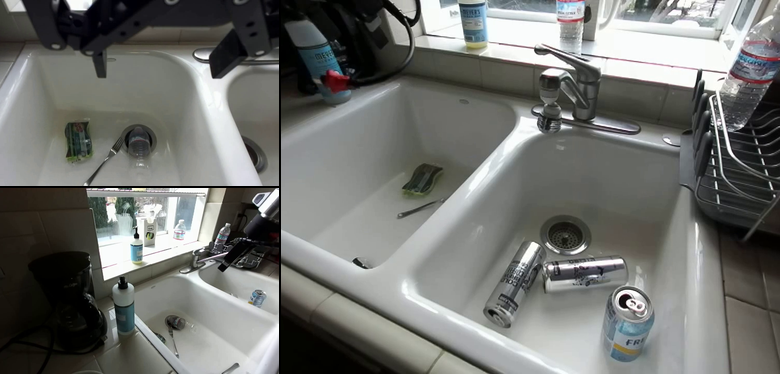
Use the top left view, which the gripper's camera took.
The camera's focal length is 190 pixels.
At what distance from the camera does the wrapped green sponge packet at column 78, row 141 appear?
0.394 m
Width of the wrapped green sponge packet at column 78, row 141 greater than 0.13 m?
nope
